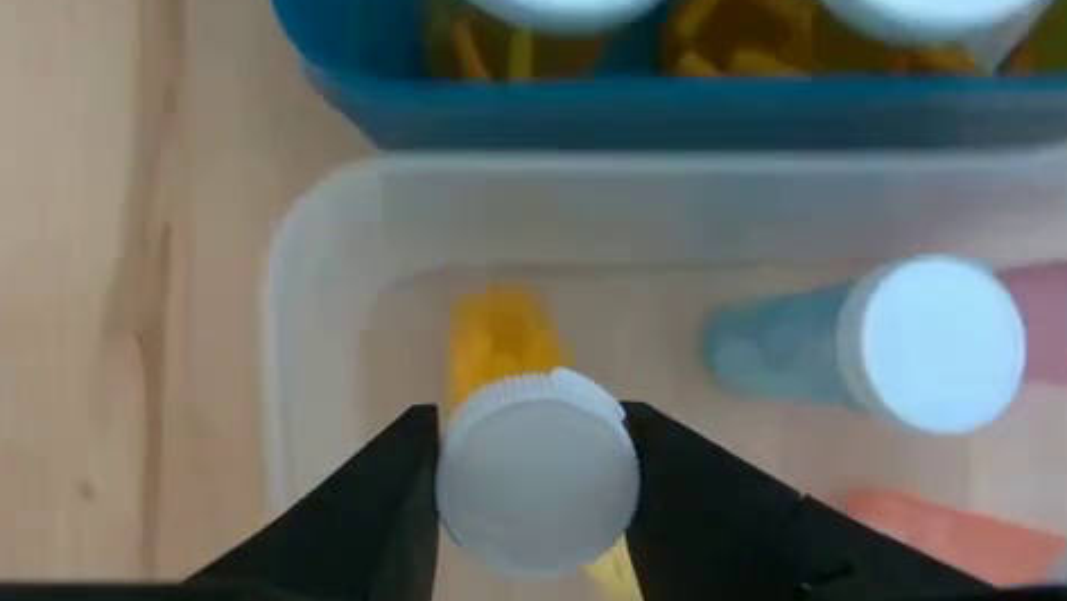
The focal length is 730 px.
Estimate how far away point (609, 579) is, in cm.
16.2
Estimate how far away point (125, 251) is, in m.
0.159
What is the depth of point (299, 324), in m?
0.161
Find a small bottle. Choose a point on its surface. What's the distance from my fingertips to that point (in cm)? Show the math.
Where the fingertips would meet: pixel (524, 429), depth: about 10.9 cm
Small bottle: pixel (894, 346), depth: about 10.6 cm
Ahead = object depth - fingertip depth = 10.6 - 10.9 = -0.3 cm
Right of the fingertips: about 5.4 cm
Down from the fingertips: about -1.2 cm
Total distance = sqrt(ahead^2 + right^2 + down^2) = sqrt((-0.3)^2 + 5.4^2 + (-1.2)^2) = 5.5 cm
